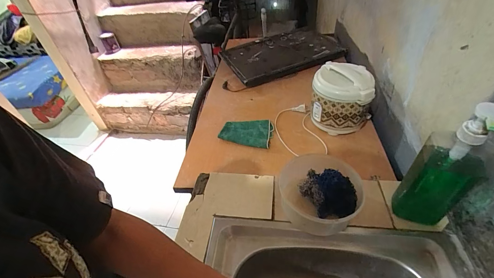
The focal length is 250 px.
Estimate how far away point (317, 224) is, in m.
0.50
